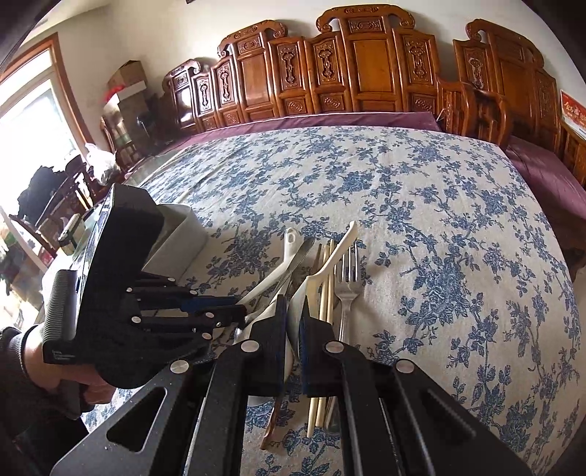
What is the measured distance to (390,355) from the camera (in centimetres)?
15.6

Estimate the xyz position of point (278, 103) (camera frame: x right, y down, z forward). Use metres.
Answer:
(-0.078, -0.847, 1.135)

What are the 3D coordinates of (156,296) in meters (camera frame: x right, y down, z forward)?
(-0.114, 0.042, 0.162)

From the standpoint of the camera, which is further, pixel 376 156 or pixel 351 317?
pixel 376 156

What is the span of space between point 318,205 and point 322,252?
91mm

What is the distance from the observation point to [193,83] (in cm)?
125.5

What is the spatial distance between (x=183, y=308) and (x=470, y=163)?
1.661 feet

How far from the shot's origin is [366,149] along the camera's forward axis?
0.403 m

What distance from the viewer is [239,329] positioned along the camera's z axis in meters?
0.201

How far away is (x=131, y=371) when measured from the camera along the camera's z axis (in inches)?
3.43

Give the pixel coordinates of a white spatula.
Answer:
(325, 271)

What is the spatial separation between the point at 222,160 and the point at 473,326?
589 mm

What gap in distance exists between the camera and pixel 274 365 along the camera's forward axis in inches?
2.93

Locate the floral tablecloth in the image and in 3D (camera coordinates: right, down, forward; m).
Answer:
[439,219], at (0.187, -0.035, 0.240)

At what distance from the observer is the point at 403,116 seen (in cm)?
79.9

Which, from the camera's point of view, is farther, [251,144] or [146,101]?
[146,101]

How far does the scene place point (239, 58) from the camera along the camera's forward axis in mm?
1029

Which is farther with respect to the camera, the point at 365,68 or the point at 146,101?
the point at 146,101

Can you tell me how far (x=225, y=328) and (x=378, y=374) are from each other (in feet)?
0.574
